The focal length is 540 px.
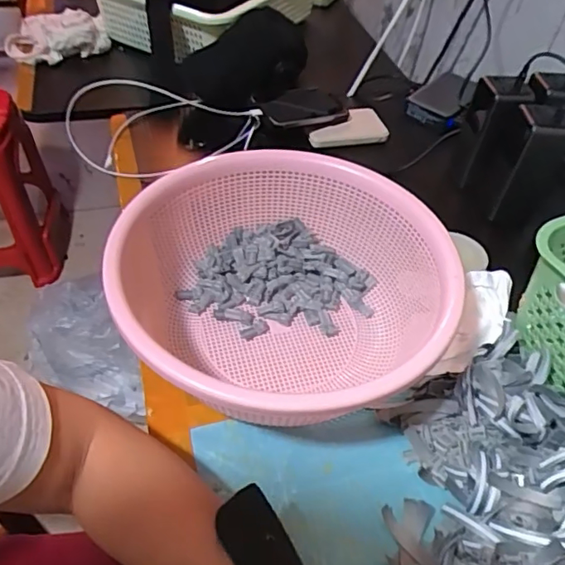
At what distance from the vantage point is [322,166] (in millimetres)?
530

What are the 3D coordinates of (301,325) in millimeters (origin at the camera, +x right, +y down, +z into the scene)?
(18, 41, 509)

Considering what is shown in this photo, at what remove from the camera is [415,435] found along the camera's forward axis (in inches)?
17.36

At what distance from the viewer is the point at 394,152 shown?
73.4cm

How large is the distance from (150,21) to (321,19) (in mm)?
366

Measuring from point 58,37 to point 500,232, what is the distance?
2.140 feet

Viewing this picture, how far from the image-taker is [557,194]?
597mm

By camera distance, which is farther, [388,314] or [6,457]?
[388,314]

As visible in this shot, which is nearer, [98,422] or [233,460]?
[98,422]

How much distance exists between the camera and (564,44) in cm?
68.9

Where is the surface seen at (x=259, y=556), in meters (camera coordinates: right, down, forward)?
(-0.013, 0.153, 0.300)

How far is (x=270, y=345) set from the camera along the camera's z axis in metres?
0.494

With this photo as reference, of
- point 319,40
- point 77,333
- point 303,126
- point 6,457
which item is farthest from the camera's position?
point 77,333

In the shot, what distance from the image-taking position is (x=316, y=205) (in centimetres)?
55.3

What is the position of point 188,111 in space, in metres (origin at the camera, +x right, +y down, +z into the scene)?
(-0.127, -0.232, 0.726)

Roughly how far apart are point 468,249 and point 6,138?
0.958 meters

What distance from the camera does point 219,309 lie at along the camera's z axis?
19.94 inches

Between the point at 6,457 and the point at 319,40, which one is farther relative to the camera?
the point at 319,40

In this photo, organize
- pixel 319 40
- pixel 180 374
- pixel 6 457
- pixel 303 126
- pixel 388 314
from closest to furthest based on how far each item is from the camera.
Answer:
pixel 6 457, pixel 180 374, pixel 388 314, pixel 303 126, pixel 319 40

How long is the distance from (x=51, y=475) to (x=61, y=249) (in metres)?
1.233

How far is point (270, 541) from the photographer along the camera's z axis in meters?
0.307

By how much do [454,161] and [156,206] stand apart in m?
0.408

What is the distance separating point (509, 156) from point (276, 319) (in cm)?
36.7
